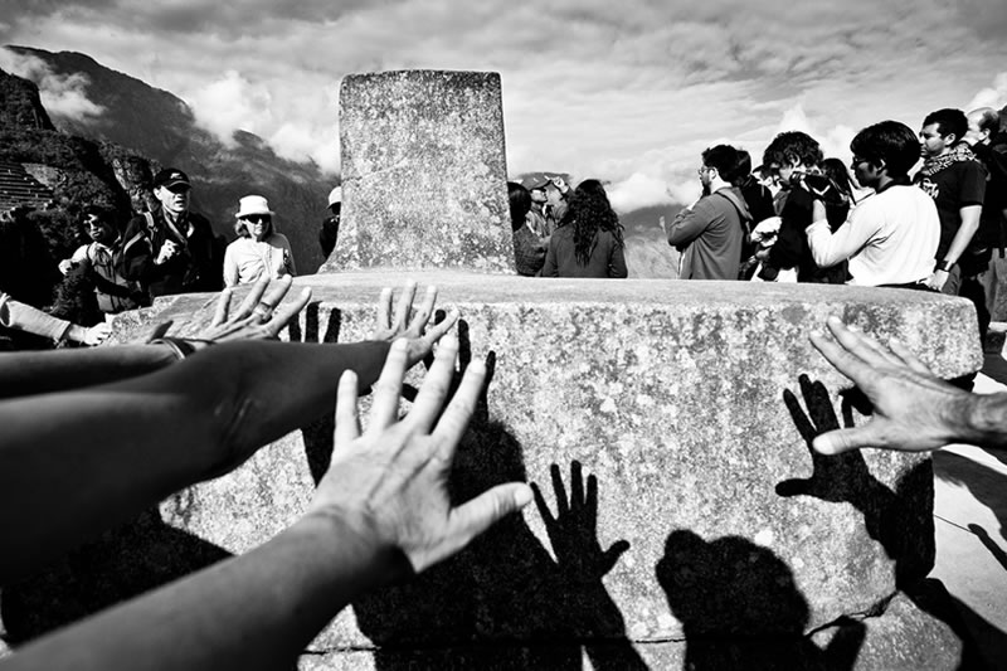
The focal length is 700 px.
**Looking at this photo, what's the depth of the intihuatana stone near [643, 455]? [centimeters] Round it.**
175

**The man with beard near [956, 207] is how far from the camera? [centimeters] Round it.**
348

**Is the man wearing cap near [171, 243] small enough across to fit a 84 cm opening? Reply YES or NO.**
YES

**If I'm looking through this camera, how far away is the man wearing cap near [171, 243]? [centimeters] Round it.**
392

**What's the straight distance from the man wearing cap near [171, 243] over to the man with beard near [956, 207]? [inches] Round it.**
163

